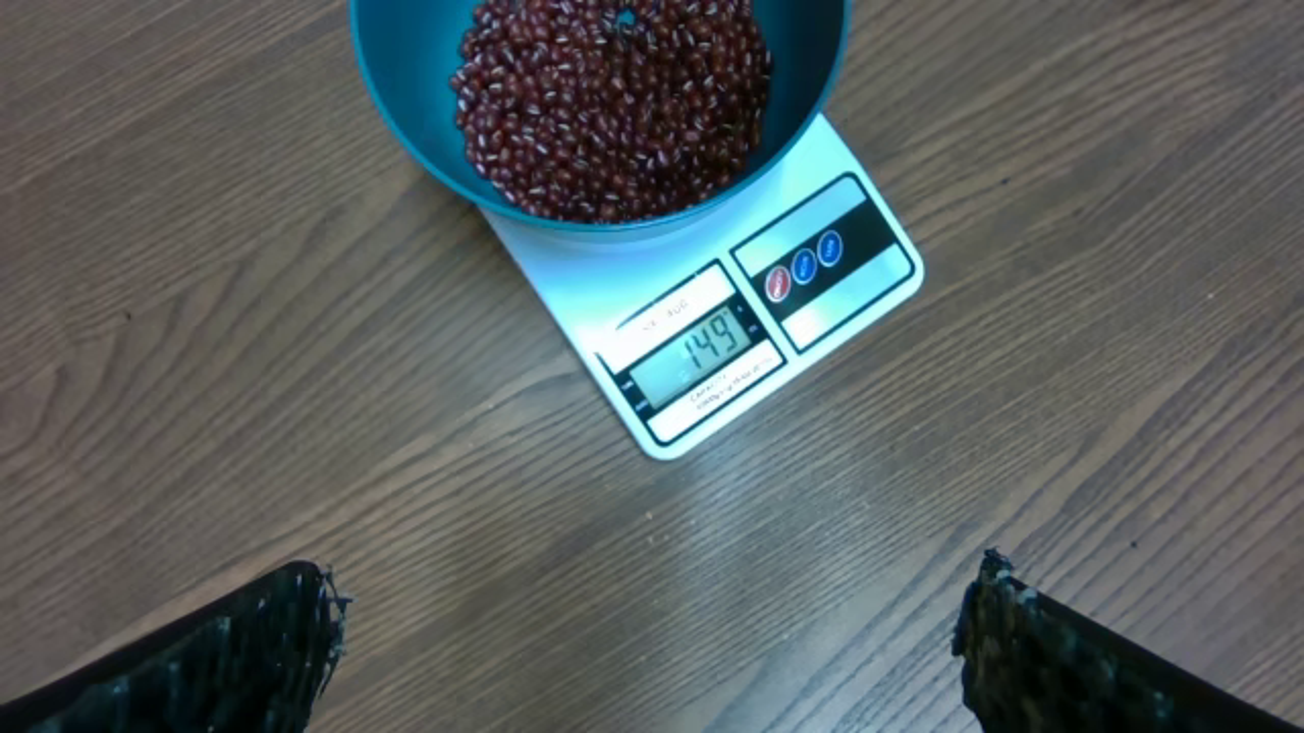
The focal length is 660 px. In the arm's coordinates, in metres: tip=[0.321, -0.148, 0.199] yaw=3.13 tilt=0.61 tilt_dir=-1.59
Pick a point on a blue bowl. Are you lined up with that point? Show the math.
Blue bowl: at (410, 31)
Spot straight below the gripper: (647, 513)
Gap right in the picture ≈ -0.092 m
Gap up in the picture ≈ 0.180 m
Picture right, in the arm's axes = (cos(yaw), sin(yaw)) = (cos(3.13), sin(3.13)) = (-1.000, 0.012)
Picture up, in the arm's axes = (-sin(yaw), cos(yaw)) = (-0.012, -1.000)
Move = gap right × picture right + gap up × picture up = -0.092 × (-1.000, 0.012) + 0.180 × (-0.012, -1.000) = (0.090, -0.181) m
Target = tip + move = (0.321, -0.148) + (0.090, -0.181) = (0.411, -0.329) m
Distance to move = √(0.090² + (-0.181)²) = 0.202 m
Lined up (within 0.02 m)? 0.202 ≥ 0.02, so no
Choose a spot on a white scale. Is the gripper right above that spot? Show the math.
White scale: at (699, 314)
Spot straight below the gripper: (647, 513)
Gap right in the picture ≈ 0.021 m
Gap up in the picture ≈ 0.086 m
Picture right, in the arm's axes = (cos(yaw), sin(yaw)) = (cos(3.13), sin(3.13)) = (-1.000, 0.012)
Picture up, in the arm's axes = (-sin(yaw), cos(yaw)) = (-0.012, -1.000)
Move = gap right × picture right + gap up × picture up = 0.021 × (-1.000, 0.012) + 0.086 × (-0.012, -1.000) = (-0.022, -0.086) m
Target = tip + move = (0.321, -0.148) + (-0.022, -0.086) = (0.299, -0.234) m
Distance to move = √((-0.022)² + (-0.086)²) = 0.089 m
Lined up (within 0.02 m)? 0.089 ≥ 0.02, so no
